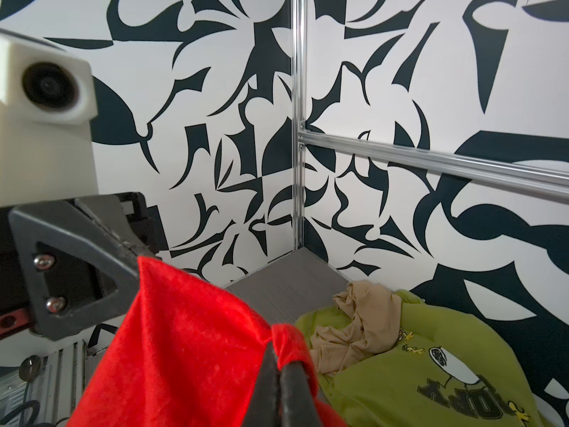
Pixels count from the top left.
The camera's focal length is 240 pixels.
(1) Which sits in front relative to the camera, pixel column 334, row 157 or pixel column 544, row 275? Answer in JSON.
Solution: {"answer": "pixel column 544, row 275"}
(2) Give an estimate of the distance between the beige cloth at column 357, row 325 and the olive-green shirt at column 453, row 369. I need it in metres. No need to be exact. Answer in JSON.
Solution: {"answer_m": 0.19}
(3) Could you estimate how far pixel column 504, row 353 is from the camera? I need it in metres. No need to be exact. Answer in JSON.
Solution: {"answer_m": 0.46}
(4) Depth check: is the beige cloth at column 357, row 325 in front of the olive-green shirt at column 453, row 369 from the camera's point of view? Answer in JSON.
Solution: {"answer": false}
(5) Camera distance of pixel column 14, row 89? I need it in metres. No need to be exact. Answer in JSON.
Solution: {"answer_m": 0.11}
